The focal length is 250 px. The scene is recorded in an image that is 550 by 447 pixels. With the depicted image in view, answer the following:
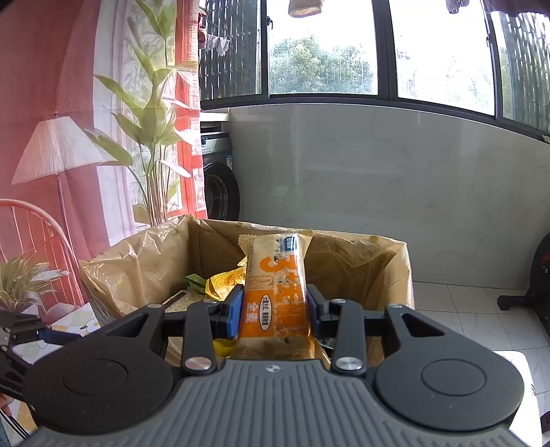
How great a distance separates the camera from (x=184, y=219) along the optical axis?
1.172 ft

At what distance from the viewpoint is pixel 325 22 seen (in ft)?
3.78

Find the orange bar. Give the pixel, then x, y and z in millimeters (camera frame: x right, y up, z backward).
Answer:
[275,296], at (1, -34, -123)

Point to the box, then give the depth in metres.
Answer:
(144, 261), 0.289 metres

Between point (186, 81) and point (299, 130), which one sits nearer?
point (186, 81)

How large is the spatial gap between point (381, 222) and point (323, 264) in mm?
1176

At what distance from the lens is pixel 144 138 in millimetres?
600

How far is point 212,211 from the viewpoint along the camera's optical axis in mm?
1379

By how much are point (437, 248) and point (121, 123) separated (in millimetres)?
1576

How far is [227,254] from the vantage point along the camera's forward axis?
1.156ft

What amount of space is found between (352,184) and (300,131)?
397mm

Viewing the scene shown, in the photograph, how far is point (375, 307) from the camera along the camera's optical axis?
240mm

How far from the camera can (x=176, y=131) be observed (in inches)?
27.48

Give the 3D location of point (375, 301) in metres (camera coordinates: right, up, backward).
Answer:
(0.108, -0.078, -0.248)

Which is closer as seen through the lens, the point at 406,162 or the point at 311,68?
the point at 406,162

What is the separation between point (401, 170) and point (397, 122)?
254 mm

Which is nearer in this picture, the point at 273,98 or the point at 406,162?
the point at 406,162

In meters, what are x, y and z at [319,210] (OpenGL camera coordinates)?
(0.268, 0.091, -1.439)

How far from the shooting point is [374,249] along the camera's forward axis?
0.27 m
